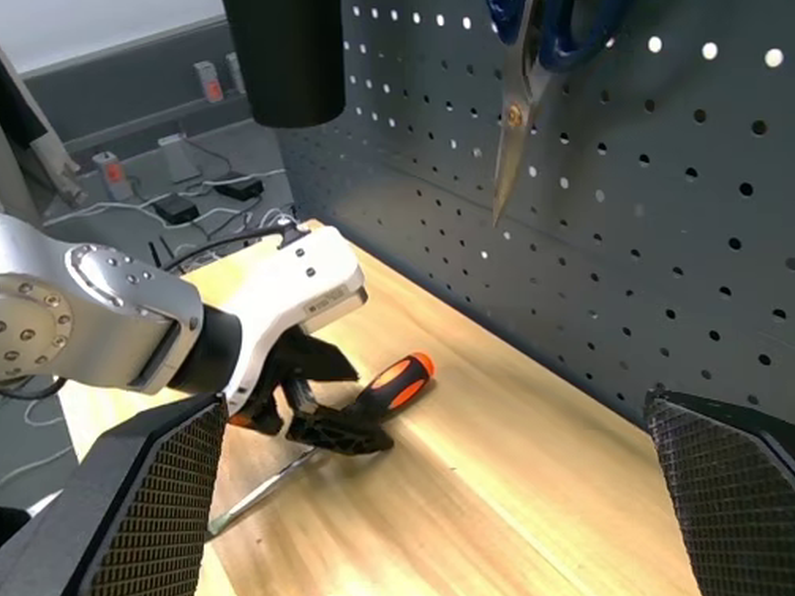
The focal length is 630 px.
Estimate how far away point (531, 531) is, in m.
0.350
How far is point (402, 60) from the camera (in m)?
0.430
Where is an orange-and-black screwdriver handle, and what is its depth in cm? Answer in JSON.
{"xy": [400, 384], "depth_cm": 42.9}
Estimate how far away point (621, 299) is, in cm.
36.4
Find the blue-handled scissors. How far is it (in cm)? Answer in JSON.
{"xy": [533, 15], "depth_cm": 28.6}
